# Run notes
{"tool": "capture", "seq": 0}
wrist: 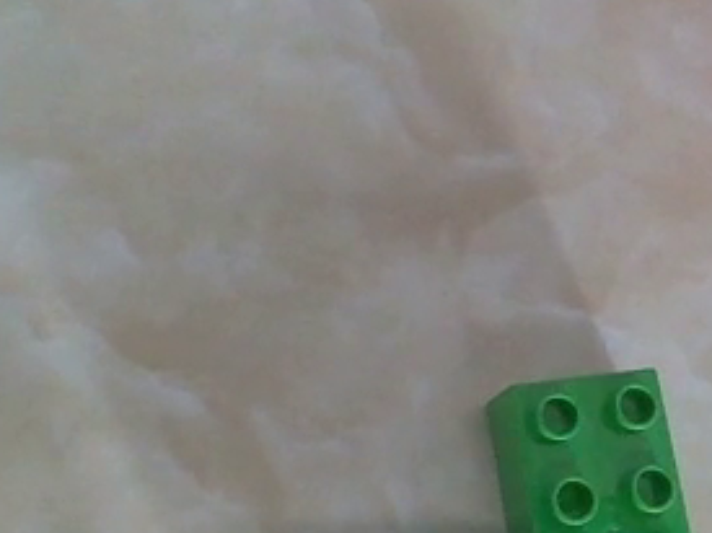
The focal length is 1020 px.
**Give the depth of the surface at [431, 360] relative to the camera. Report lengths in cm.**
About 21.7 centimetres

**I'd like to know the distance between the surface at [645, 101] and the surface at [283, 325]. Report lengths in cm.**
About 10.4 centimetres

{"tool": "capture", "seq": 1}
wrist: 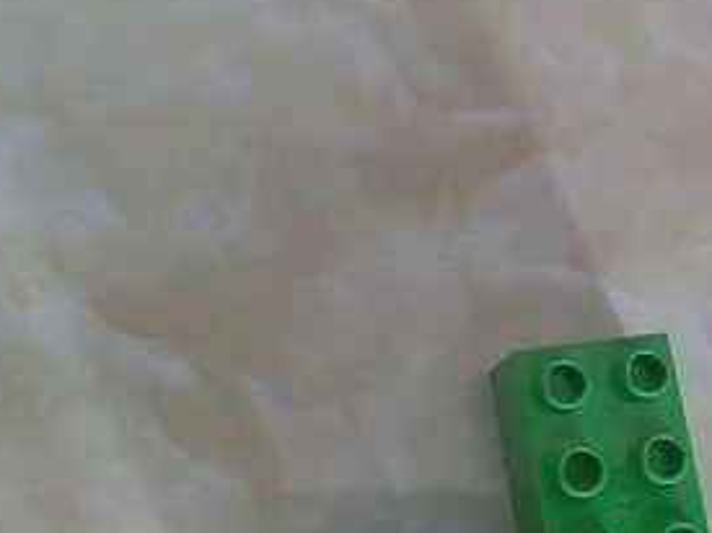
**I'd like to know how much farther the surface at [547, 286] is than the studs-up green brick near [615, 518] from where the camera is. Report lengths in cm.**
About 3.3 centimetres

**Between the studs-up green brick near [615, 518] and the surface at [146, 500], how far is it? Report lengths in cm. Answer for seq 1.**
About 8.6 centimetres

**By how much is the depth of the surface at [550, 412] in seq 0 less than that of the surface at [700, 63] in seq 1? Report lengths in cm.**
3.6 centimetres

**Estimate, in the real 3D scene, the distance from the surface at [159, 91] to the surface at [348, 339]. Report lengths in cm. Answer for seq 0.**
About 7.0 centimetres

